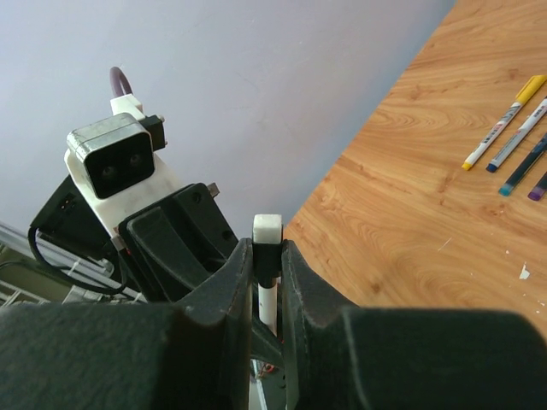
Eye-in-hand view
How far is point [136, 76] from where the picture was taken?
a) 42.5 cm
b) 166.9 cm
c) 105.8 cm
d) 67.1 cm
d)
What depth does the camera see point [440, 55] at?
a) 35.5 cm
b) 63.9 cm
b)
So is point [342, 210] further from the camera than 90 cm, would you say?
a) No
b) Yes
a)
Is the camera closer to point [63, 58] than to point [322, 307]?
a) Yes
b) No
b)
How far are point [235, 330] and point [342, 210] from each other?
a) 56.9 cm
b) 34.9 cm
a)
